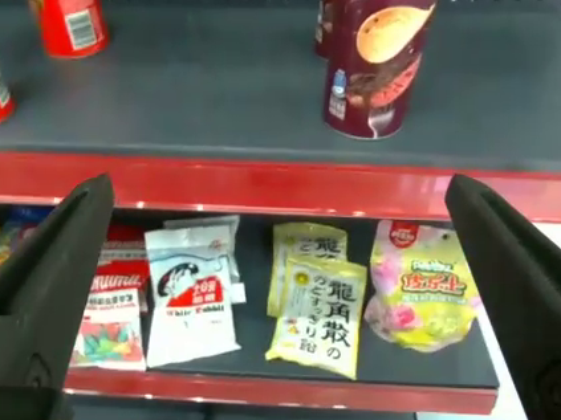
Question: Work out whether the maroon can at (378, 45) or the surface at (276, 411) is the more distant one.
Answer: surface at (276, 411)

